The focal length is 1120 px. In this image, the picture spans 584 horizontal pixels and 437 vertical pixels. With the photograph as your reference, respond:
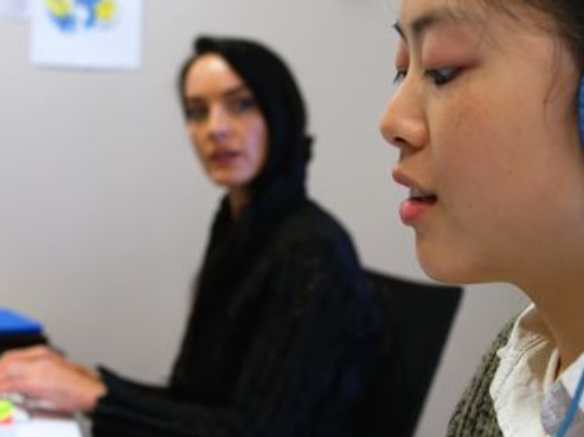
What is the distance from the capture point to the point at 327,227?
1.74 m

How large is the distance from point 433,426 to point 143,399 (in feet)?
3.40

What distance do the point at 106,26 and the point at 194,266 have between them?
535 mm

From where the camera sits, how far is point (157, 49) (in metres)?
2.31

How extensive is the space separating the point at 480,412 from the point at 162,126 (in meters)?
1.56

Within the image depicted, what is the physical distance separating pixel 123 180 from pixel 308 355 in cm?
86

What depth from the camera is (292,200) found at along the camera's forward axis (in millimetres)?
1810

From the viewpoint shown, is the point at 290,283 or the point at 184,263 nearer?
the point at 290,283

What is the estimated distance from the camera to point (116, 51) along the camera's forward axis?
2301 mm

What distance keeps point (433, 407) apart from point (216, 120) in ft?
3.14

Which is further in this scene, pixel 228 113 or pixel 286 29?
pixel 286 29

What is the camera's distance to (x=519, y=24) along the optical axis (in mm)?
630

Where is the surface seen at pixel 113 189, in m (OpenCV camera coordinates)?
(-0.37, -0.06, 2.33)

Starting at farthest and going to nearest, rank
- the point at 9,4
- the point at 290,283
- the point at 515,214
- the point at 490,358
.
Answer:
the point at 9,4 → the point at 290,283 → the point at 490,358 → the point at 515,214

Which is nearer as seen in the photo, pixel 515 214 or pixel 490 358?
pixel 515 214

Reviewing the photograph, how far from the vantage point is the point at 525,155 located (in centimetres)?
62

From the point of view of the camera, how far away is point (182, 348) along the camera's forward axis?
6.24 ft

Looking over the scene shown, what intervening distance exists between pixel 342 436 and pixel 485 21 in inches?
44.6

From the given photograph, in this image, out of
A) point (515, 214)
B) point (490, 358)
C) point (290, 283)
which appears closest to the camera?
point (515, 214)

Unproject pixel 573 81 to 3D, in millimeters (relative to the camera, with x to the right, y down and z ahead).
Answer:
(155, -76, 618)

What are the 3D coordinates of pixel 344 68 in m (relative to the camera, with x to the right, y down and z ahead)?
(0.11, -0.32, 2.40)

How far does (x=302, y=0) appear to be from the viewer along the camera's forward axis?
2.37 meters

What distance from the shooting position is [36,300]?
2.33 metres
